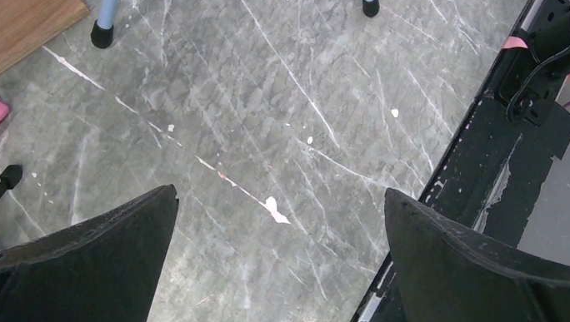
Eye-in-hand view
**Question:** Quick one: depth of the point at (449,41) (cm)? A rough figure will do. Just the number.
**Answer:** 44

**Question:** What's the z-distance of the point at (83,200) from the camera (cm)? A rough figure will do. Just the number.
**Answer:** 34

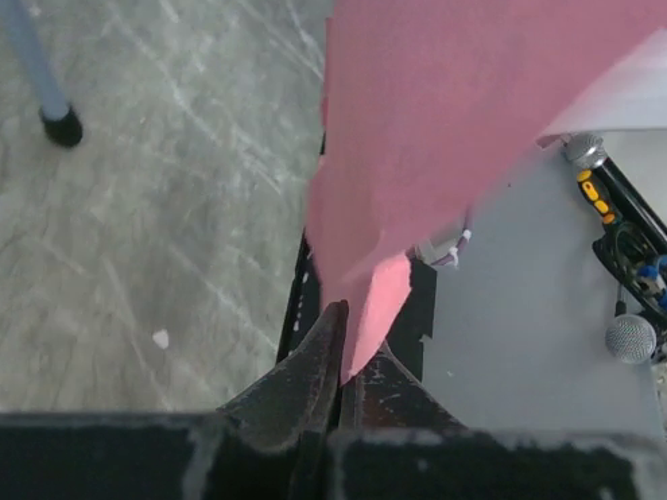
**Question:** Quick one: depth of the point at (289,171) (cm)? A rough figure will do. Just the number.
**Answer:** 45

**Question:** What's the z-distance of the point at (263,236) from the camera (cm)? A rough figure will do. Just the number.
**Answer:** 41

